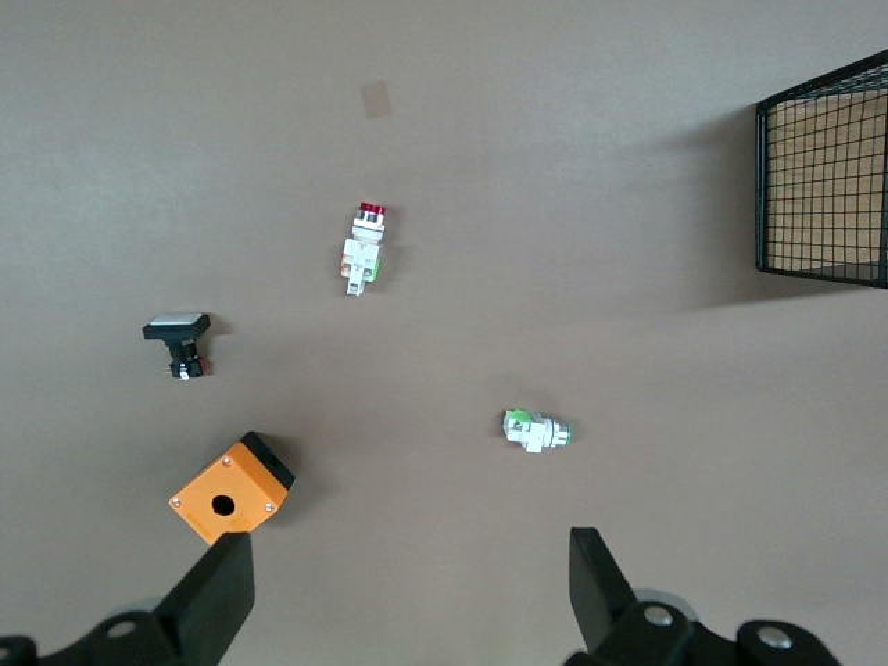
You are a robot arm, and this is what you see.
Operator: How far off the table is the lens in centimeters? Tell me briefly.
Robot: The camera is 51.7 cm above the table.
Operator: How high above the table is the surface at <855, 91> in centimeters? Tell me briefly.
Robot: Relative to the table, the height of the surface at <855, 91> is 1.9 cm.
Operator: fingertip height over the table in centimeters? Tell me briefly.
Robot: The fingertips are 36.9 cm off the table.
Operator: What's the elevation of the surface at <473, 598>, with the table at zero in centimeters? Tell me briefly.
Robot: Relative to the table, the height of the surface at <473, 598> is 0.0 cm.
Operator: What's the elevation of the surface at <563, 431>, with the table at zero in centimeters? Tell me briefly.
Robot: Relative to the table, the height of the surface at <563, 431> is 2.5 cm.
